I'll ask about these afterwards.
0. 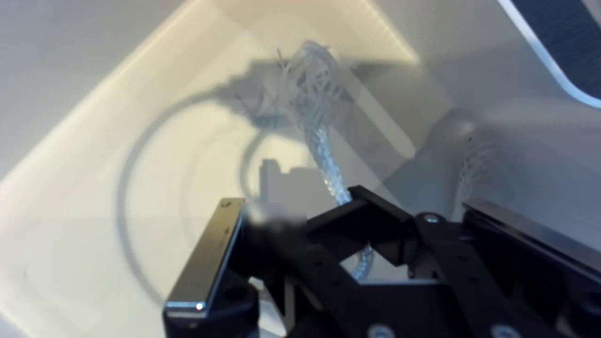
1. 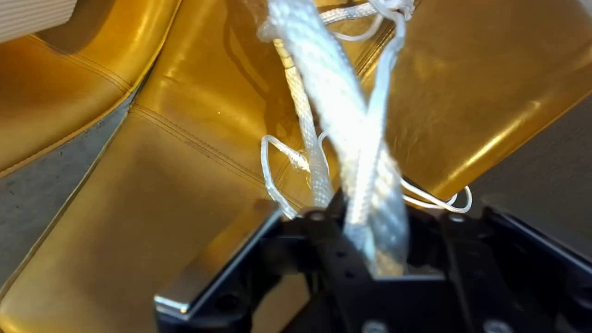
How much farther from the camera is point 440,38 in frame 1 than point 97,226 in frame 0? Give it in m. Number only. 0.139
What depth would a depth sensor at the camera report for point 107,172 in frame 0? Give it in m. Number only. 0.239
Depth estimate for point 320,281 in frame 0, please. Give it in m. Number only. 0.087
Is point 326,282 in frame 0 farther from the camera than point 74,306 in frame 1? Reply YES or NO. NO
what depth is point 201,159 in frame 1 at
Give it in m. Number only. 0.425
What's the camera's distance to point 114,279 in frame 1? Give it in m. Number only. 0.295
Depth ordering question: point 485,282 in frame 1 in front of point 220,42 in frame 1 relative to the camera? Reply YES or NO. YES
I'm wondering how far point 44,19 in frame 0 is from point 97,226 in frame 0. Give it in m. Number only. 0.140
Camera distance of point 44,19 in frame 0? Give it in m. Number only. 0.167
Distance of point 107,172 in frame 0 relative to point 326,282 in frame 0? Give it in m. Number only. 0.209
